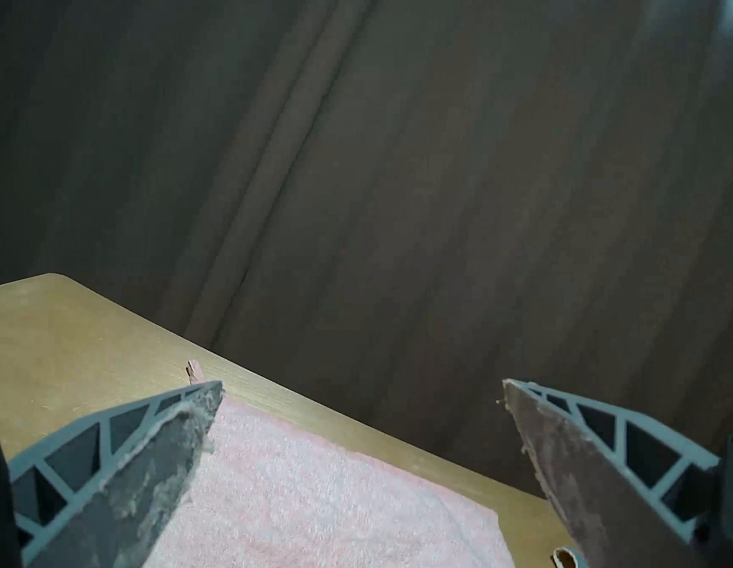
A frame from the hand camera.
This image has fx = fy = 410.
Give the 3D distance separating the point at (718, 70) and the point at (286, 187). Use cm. It's about 120.2 centimeters.
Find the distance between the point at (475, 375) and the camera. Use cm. It's about 104.5 centimeters away.
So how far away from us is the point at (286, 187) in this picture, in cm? That's 99.0 centimeters.
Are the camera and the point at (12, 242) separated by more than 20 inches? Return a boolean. True
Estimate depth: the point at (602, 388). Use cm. Somewhere near 103.1 centimeters.
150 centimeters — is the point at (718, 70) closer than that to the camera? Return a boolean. True
